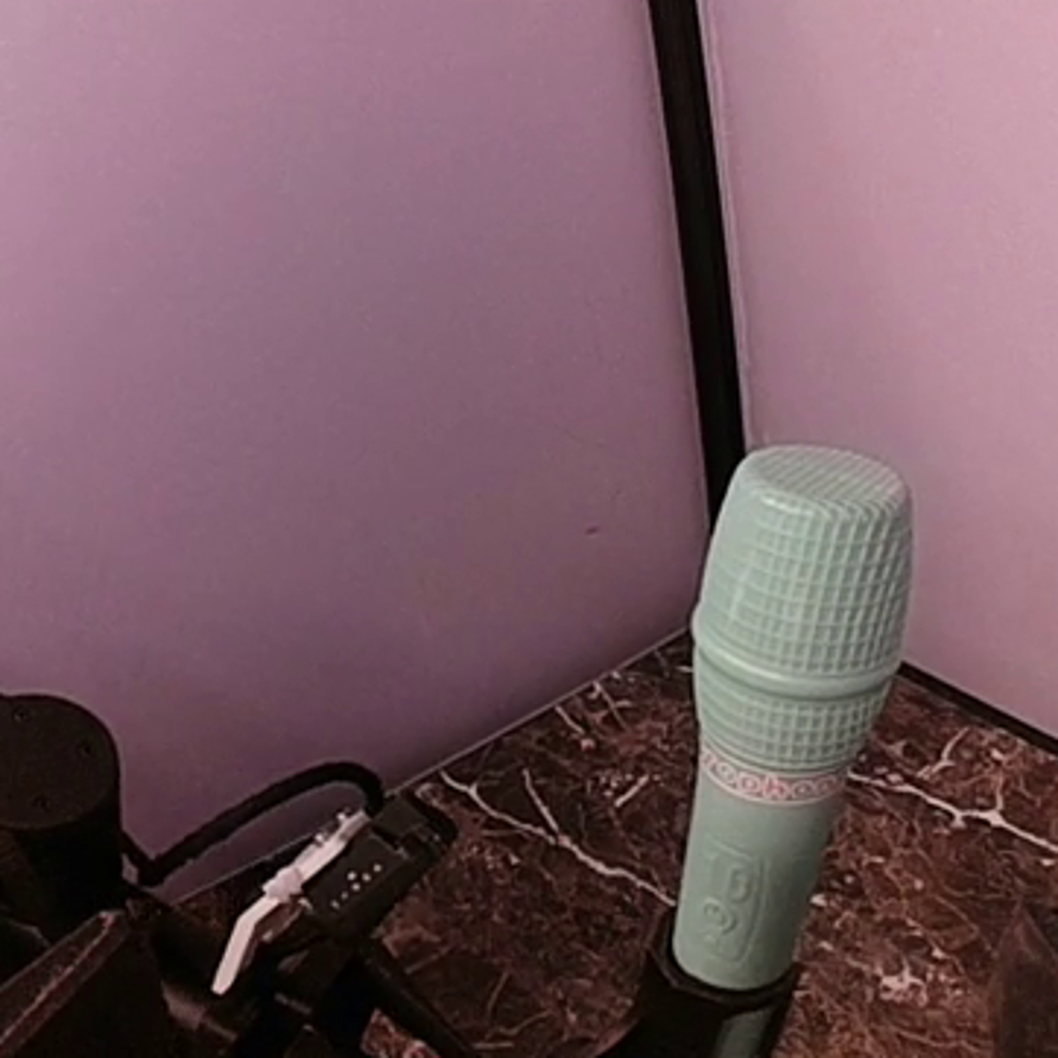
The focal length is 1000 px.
Input: The mint-green plastic microphone width (mm)? A rough figure will do.
Output: 37 mm or so.
Input: distance from camera to the mint-green plastic microphone (mm)? A rough figure will do.
Output: Close to 190 mm.
